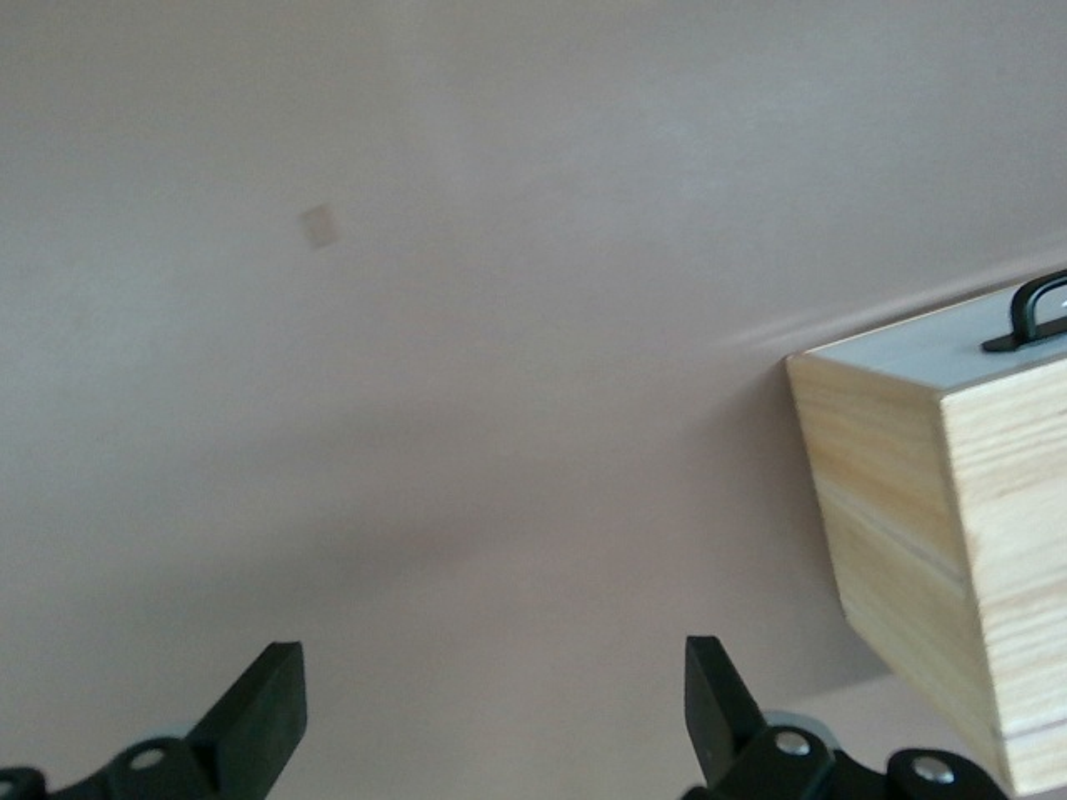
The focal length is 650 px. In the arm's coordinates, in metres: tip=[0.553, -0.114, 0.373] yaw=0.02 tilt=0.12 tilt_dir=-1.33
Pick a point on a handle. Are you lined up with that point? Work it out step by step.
Handle: pixel (1024, 334)
Spot straight below the gripper: (513, 390)
Error right in the picture ≈ 0.303 m
Error up in the picture ≈ 0.055 m
Picture right, in the arm's axes = (cos(yaw), sin(yaw)) = (cos(0.02), sin(0.02)) = (1.000, 0.020)
Picture up, in the arm's axes = (-sin(yaw), cos(yaw)) = (-0.020, 1.000)
Move = error right * picture right + error up * picture up = 0.303 * (1.000, 0.020) + 0.055 * (-0.020, 1.000) = (0.302, 0.061) m
Target = tip + move = (0.553, -0.114) + (0.302, 0.061) = (0.855, -0.053) m
Distance to move = sqrt(0.302^2 + 0.061^2) = 0.308 m
Lined up (within 0.02 m)? 0.308 >= 0.02, so no
